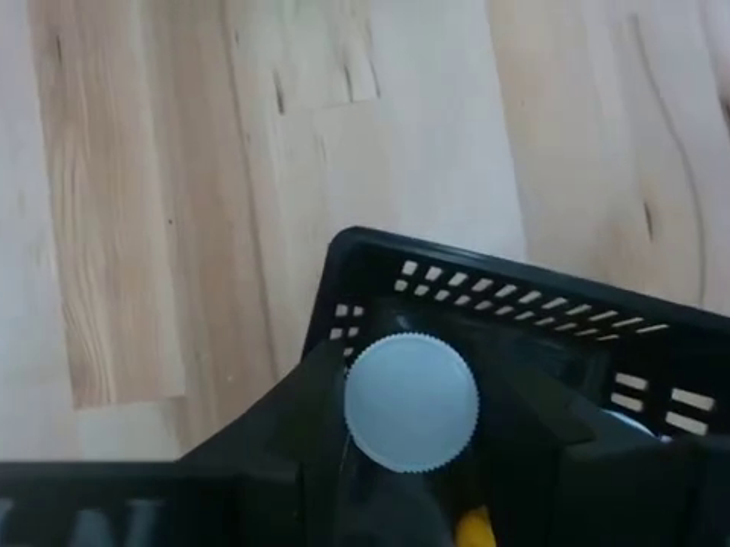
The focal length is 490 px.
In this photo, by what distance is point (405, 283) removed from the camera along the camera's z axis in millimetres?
160

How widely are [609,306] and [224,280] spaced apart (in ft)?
0.420

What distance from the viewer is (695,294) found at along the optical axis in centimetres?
17.6

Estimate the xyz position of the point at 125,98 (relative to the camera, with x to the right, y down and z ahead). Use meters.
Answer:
(-0.093, -0.068, 0.187)

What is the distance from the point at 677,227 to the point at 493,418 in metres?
0.137

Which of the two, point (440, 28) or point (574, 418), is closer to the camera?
point (574, 418)

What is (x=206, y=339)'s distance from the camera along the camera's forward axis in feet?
0.595

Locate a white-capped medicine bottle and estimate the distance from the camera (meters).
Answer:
(411, 398), 0.091 meters

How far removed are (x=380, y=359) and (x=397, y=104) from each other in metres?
0.120

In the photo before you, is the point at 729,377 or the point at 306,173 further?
the point at 306,173

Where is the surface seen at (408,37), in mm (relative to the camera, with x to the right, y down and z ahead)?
(16, -89, 185)

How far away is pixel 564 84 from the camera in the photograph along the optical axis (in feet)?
0.596

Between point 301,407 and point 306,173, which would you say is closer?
point 301,407

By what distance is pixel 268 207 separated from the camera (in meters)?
0.183

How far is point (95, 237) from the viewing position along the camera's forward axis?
0.185m

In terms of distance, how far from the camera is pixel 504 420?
7.9cm

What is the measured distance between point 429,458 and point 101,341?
0.479 feet

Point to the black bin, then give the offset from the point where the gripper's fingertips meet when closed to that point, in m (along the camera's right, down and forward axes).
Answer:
(542, 328), offset (0.054, 0.000, 0.063)

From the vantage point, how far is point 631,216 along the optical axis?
0.178 m
